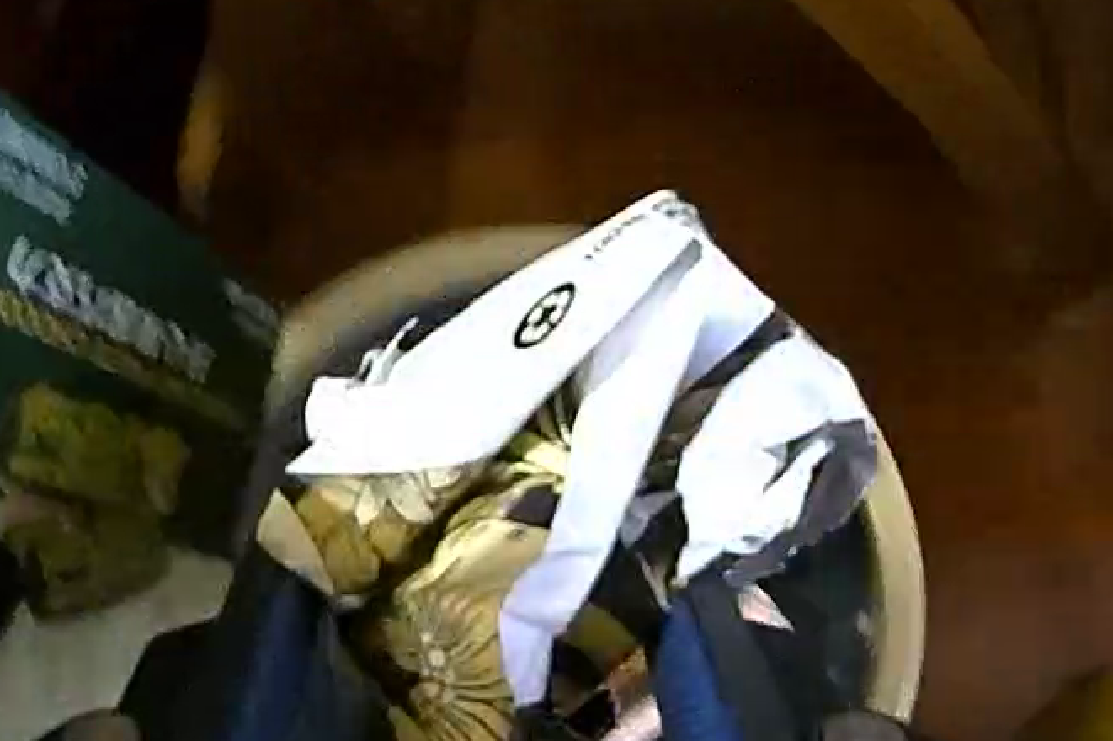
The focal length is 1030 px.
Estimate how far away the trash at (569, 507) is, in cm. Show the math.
Real size: about 5.7 cm
Endpoints: (346, 646), (822, 350)
Size in pixels = sqrt((822 - 346)^2 + (646 - 350)^2) = 561 px
Depth = focal length * real size / size in pixels = 1030 * 5.7 / 561 = 10.5 cm
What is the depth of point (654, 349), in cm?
9.2
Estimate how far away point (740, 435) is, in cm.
10.0
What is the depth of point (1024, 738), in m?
0.431
